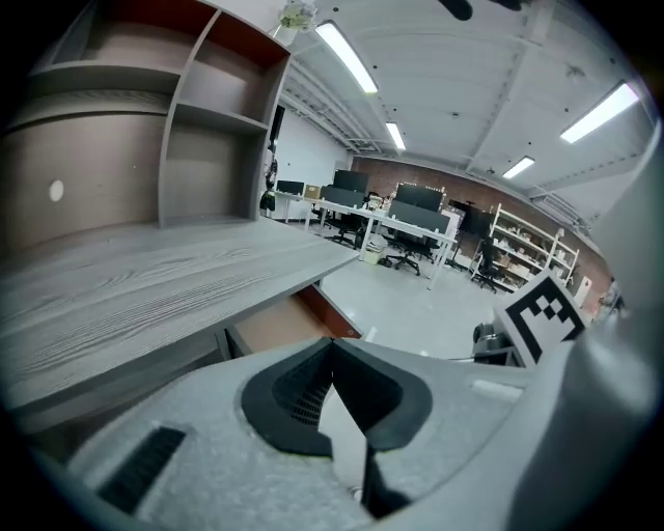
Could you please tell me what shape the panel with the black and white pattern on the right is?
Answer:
The panel is roughly square.
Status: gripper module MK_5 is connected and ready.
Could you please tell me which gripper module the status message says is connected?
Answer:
Gripper module MK_5
Which is closer to the camera if you compare point (x=209, y=290) and the drawer at (x=286, y=322)?
Answer:
point (x=209, y=290)
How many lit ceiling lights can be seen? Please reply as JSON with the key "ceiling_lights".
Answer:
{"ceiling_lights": 4}
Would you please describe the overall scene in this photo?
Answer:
The photo shows a large office or workshop room seen through a wide-angle lens, with a grey wood-grain desk and empty shelving compartments on the left. Further back there are white tables with dark screens, black office chairs and a white shelving unit holding various items. Part of a grey gripper fills the foreground.
